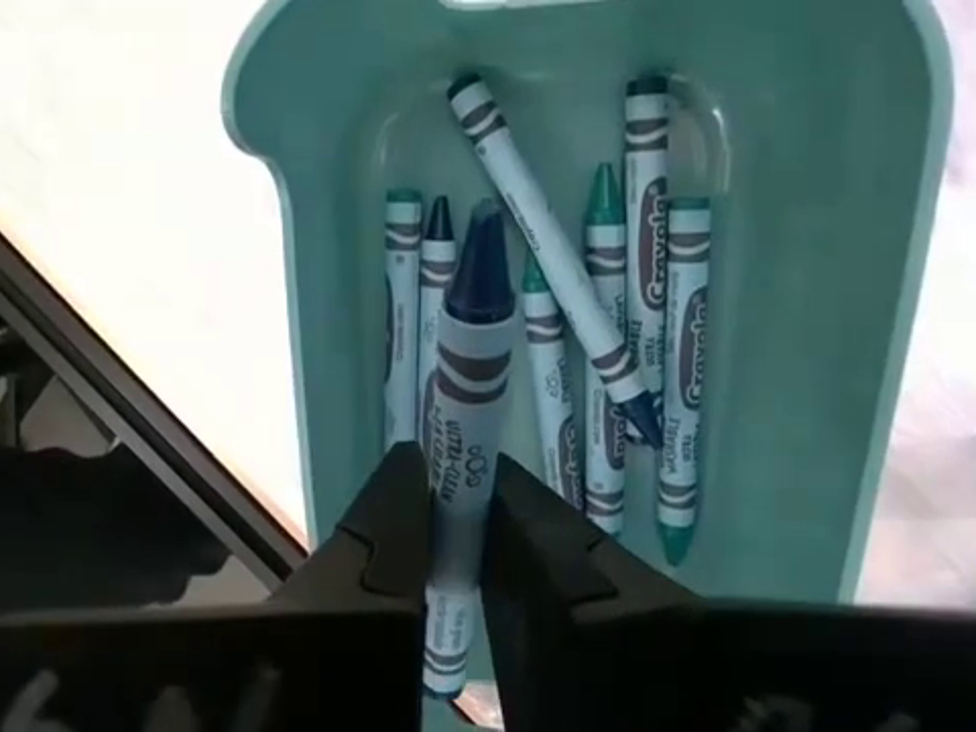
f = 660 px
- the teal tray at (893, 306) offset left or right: 6.0 centimetres right.
